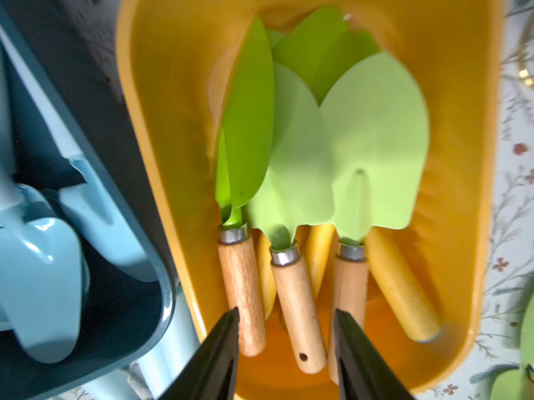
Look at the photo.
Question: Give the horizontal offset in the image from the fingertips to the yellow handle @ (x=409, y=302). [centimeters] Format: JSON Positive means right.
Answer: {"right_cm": 7.9}

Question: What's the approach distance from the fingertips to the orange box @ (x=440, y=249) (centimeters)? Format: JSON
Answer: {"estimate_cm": 5.4}

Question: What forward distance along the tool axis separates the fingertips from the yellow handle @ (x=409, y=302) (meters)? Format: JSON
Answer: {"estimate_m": 0.042}

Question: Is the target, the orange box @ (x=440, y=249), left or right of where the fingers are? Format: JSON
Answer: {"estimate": "right"}

